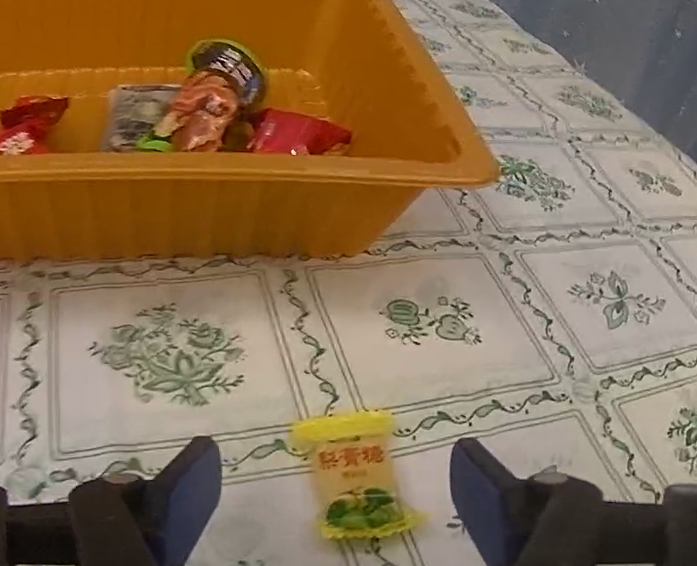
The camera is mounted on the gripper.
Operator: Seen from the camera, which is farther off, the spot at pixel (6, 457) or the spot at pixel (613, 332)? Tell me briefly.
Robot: The spot at pixel (613, 332) is more distant.
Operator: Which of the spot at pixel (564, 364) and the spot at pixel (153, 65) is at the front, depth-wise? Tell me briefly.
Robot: The spot at pixel (564, 364) is the nearer one.
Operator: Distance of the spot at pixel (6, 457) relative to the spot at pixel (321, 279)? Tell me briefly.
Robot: Best guess: 13.5 cm.
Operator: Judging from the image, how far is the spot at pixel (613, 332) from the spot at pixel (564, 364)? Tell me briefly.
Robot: ~3.6 cm
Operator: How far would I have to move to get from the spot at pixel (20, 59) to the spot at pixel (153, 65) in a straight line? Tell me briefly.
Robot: Approximately 8.1 cm.
